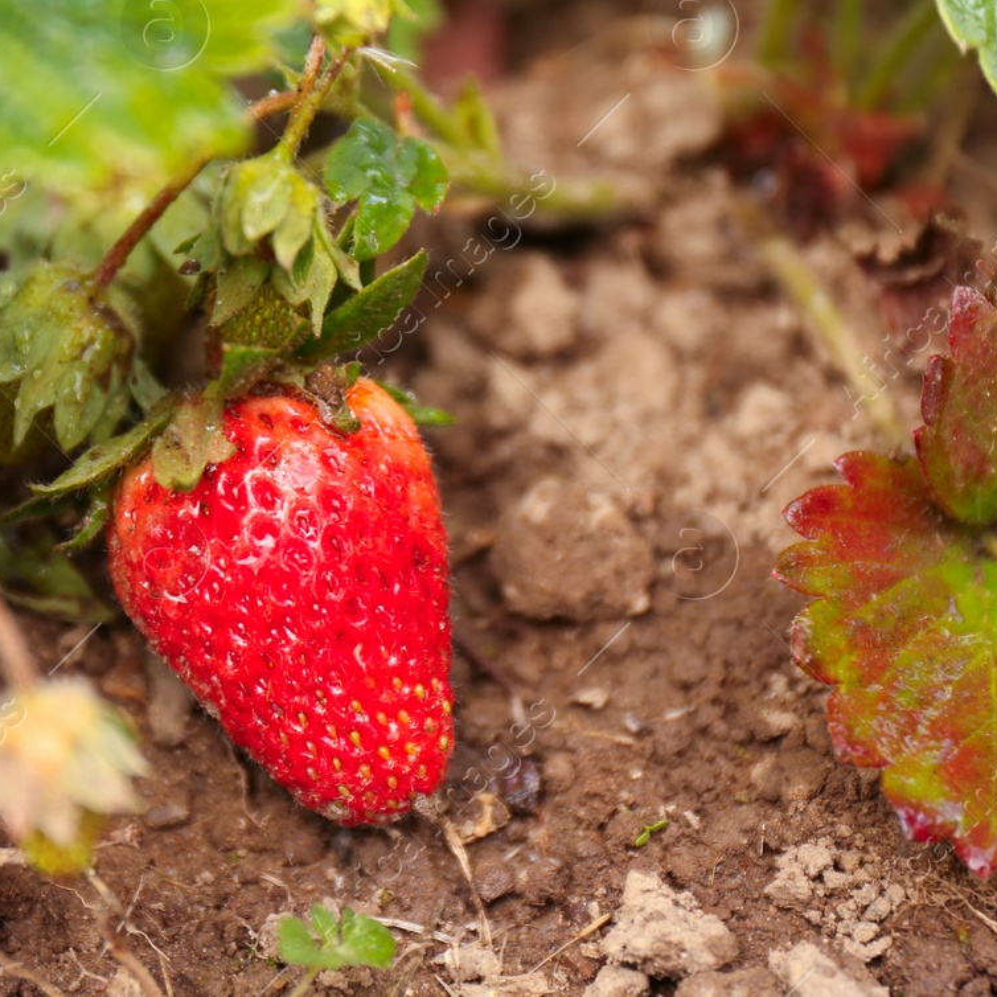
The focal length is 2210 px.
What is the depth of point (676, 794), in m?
0.197
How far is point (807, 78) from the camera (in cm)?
25.9
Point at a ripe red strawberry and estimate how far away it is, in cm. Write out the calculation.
Pixel: (303, 600)
Edge pixels: (236, 405), (384, 820)
Size in pixels = √((384 - 236)² + (820 - 405)²) = 441 px
Physical size ≈ 3.7 cm
Distance = focal length · physical size / size in pixels = 2210 · 3.7 / 441 = 18.5 cm
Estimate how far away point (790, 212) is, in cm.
25.2
